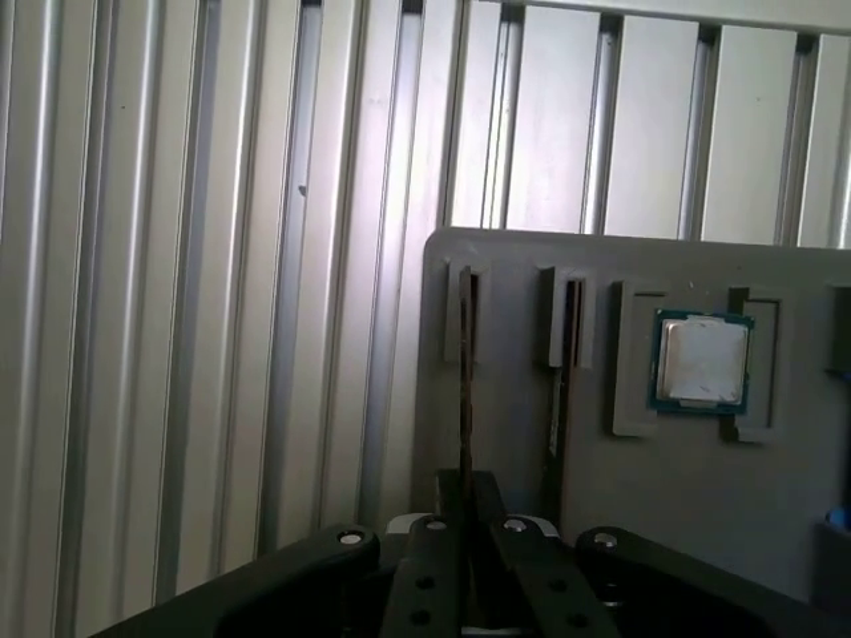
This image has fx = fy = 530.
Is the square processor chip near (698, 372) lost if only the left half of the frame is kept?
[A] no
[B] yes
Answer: B
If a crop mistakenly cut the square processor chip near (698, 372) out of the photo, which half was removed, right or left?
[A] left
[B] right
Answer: B
